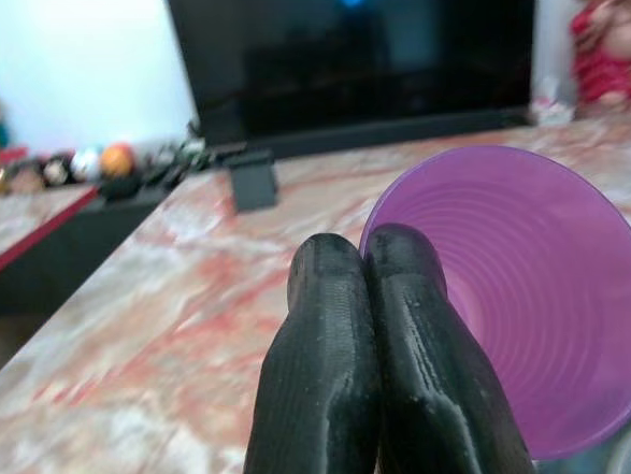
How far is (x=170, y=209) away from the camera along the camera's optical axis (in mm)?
721

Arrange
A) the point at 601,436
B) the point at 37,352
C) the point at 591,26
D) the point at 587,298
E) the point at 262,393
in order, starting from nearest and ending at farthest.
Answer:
the point at 262,393 → the point at 601,436 → the point at 587,298 → the point at 37,352 → the point at 591,26

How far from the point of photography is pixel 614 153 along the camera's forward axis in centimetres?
60.9

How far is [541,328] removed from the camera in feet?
0.45

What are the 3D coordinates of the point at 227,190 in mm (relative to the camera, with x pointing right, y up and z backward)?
(-151, 79, -758)

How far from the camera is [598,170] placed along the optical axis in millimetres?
566

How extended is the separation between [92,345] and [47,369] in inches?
1.53

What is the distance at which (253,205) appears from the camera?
648mm

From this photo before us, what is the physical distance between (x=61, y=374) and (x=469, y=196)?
0.39 metres

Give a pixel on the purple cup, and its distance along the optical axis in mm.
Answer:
(529, 286), 142 mm

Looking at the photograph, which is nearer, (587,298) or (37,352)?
(587,298)

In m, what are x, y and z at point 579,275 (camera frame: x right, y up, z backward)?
(0.079, -0.012, -0.128)

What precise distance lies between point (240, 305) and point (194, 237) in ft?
0.68

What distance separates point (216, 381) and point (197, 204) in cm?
42.3

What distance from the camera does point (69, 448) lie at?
12.13 inches

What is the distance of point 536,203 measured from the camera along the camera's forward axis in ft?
0.43

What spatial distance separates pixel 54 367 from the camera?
0.40 metres

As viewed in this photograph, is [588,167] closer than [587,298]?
No
